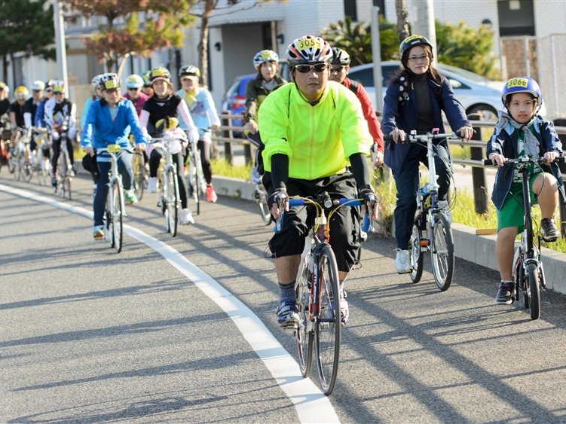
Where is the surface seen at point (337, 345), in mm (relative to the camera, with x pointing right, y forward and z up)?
(274, 5129, -673)

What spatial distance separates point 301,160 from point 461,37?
25.8 metres

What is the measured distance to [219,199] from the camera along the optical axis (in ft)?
52.0

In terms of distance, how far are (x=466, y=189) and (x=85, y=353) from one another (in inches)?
256

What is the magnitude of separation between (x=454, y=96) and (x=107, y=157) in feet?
15.0

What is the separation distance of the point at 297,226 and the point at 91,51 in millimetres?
26116

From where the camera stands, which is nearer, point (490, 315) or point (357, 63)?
point (490, 315)

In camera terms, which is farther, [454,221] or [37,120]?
[37,120]

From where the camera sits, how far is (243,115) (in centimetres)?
1545

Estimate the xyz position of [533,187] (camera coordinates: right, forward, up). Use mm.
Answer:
(1720, 6968, 165)

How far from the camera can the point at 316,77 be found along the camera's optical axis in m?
5.65

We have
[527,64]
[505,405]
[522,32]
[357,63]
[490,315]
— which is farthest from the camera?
[522,32]

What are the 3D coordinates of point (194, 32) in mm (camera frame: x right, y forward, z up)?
(-3651, 41751, 7365)

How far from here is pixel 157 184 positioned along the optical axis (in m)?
13.5

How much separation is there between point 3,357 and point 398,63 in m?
17.7

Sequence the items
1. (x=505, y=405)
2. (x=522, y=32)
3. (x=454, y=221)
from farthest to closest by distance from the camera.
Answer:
(x=522, y=32) → (x=454, y=221) → (x=505, y=405)

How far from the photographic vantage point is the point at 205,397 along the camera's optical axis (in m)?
5.52

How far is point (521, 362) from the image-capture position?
5.81 m

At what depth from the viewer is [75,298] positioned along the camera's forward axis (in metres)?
8.73

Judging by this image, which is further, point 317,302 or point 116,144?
point 116,144

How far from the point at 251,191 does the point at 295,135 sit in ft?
31.4

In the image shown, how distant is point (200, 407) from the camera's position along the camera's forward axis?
5.33 m

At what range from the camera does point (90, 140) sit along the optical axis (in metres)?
11.0
